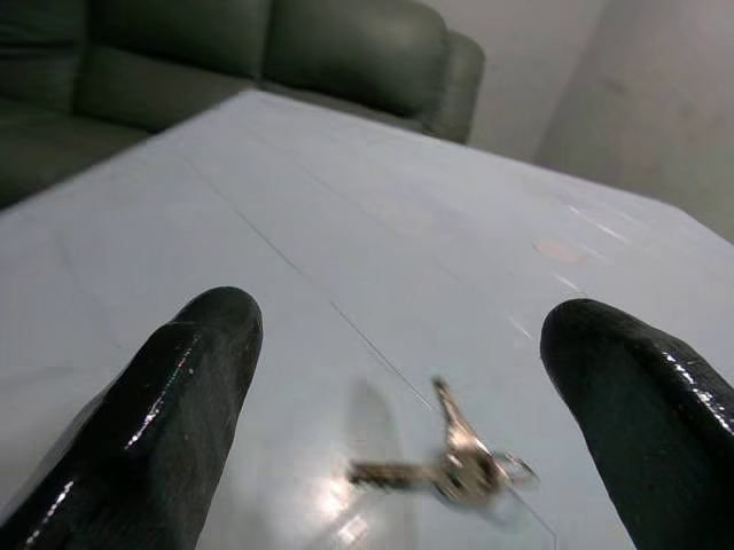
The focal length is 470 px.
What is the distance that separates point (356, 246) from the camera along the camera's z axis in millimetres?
324

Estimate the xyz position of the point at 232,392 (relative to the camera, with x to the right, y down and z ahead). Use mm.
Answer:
(-26, 21, 85)

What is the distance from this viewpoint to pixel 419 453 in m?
0.176

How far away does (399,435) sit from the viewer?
7.13 inches

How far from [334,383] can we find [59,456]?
145 mm

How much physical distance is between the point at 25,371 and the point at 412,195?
0.366 meters

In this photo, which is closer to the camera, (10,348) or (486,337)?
(10,348)

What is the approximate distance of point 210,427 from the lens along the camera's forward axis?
0.075 meters

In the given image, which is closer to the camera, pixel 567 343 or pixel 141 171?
pixel 567 343

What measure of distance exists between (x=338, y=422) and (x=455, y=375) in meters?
0.070

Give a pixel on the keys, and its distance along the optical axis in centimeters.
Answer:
(452, 470), 17.3 centimeters

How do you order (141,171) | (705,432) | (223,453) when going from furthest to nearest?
(141,171) > (223,453) > (705,432)

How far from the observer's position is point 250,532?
134 millimetres

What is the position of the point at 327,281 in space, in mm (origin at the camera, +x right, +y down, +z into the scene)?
(-27, 2, 272)

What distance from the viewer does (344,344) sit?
0.223 m

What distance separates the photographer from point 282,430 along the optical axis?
16.9 centimetres

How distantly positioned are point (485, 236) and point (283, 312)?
0.241 metres

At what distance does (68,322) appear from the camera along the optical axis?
7.32 inches
